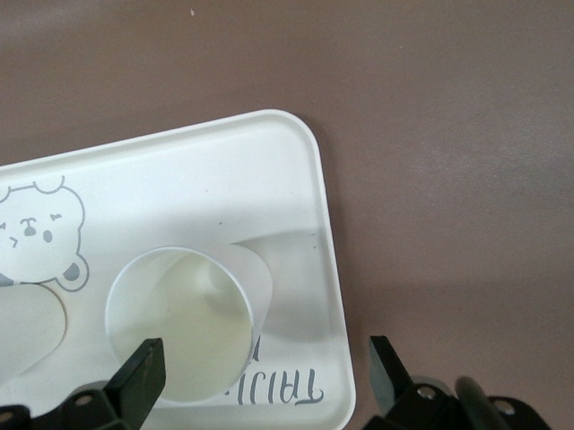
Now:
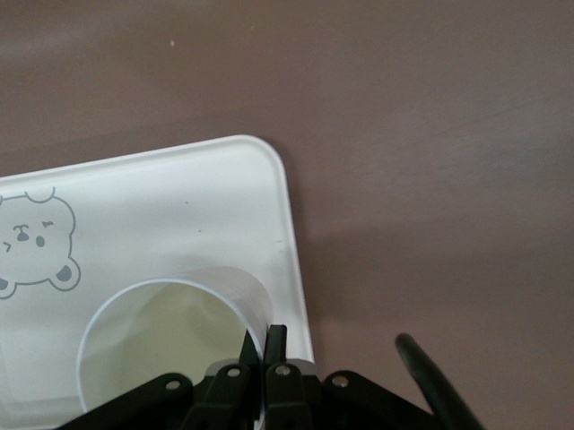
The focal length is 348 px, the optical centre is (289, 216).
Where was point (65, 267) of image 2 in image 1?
[73, 265]
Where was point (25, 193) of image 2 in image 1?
[33, 183]
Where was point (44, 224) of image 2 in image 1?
[52, 217]
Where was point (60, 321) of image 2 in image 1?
[67, 325]
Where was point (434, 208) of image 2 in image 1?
[503, 191]
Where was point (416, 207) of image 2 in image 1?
[480, 191]
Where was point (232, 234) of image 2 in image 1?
[258, 225]
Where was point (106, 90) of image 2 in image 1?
[119, 66]
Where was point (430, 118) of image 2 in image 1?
[495, 83]
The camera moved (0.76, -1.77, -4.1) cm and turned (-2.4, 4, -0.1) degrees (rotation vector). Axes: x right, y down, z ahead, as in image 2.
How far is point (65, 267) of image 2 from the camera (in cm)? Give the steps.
Same point in image 1: (73, 265)
Lens distortion: small
Without the rotation = (73, 265) rotated by (2.4, -4, 0.1) degrees = (39, 252)
Disparity in x = 39 - 65 = -26 px
Pixels from centre = 39 - 289 = -250 px
Depth = (focal length * move right - pixels from centre * move ahead) / disparity = (348 * 0.76 - (-250) * (-4.1)) / (-26) = (264.48 - 1025) / (-26) = -760.52 / (-26) = 29.3 cm
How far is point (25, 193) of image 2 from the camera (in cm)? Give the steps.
Same point in image 1: (33, 183)
Lens distortion: small
Without the rotation = (33, 183) rotated by (2.4, -4, 0.1) degrees = (-8, 165)
Disparity in x = -8 - 25 = -33 px
Pixels from centre = -8 - 289 = -297 px
Depth = (focal length * move right - pixels from centre * move ahead) / disparity = (348 * 0.76 - (-297) * (-4.1)) / (-33) = (264.48 - 1217.7) / (-33) = -953.22 / (-33) = 28.9 cm
